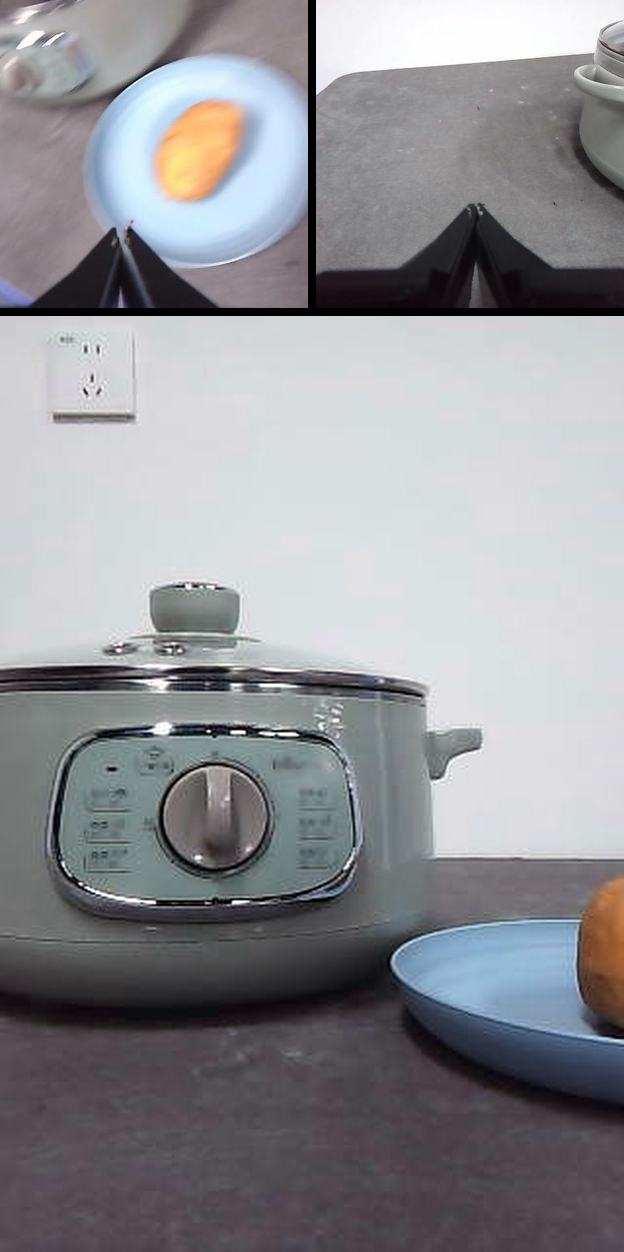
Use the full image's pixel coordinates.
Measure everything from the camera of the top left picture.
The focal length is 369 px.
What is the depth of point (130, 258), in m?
0.104
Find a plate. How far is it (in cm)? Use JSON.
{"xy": [263, 208], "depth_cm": 31.6}
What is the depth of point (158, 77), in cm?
37.7
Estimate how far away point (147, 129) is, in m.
0.375
